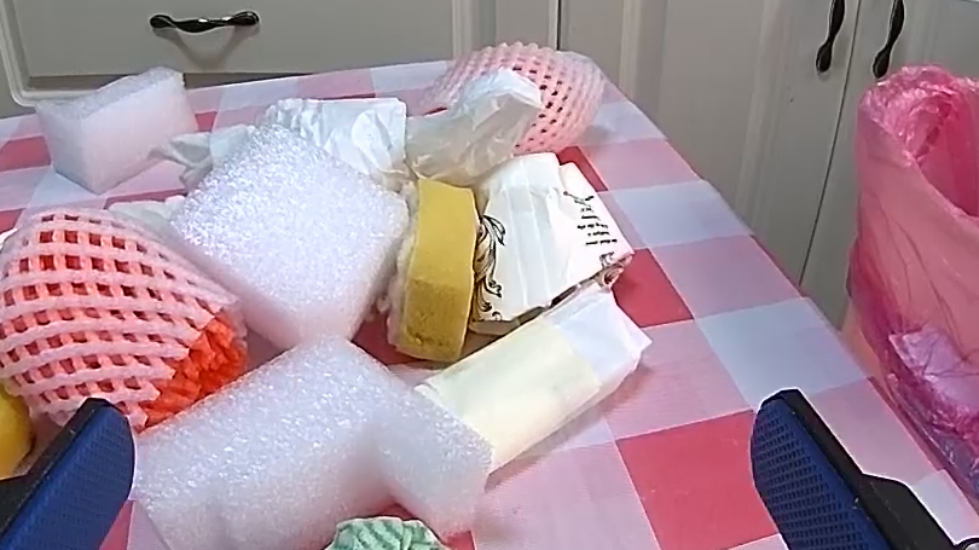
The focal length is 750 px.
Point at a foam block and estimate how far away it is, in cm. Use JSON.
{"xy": [294, 231], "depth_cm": 25.8}
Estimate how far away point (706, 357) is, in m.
0.288
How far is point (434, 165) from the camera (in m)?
0.316
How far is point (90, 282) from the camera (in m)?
0.231
